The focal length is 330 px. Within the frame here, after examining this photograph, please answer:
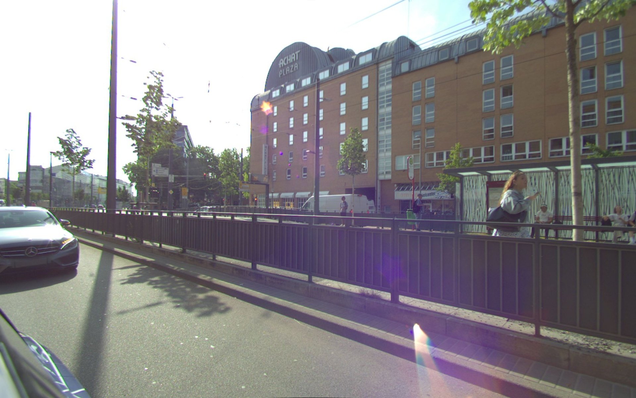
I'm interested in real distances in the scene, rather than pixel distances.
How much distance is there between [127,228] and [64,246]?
2891 mm

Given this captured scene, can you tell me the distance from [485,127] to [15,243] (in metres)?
38.1

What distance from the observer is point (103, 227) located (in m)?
12.7

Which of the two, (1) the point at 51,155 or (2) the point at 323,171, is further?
(2) the point at 323,171

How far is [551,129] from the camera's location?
95.6 feet

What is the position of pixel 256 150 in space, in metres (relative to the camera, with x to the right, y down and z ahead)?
(-10.41, -8.53, 61.39)

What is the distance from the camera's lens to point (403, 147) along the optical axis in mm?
39431

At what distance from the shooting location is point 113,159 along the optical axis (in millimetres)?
13411

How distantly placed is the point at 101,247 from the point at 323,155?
40.1 m

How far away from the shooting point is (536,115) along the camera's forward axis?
30.0m

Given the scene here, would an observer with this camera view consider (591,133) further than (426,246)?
Yes

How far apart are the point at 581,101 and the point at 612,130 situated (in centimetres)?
3172

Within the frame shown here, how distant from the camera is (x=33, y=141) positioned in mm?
31156

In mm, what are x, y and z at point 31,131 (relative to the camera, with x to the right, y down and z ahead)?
(-26515, -6086, 31083)

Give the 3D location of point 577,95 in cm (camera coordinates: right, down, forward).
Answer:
(259, -97, 324)

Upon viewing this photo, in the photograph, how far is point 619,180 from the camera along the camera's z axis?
1149cm

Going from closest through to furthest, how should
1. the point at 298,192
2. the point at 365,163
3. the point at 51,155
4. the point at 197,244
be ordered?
the point at 197,244 → the point at 365,163 → the point at 51,155 → the point at 298,192

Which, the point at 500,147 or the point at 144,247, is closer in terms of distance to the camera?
the point at 144,247

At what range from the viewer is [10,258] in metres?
6.91

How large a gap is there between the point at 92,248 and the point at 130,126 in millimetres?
4193

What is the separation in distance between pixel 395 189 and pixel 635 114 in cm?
2157

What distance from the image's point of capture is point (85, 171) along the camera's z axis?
20.4 m

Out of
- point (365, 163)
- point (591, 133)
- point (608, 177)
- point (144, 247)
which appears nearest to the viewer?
point (144, 247)
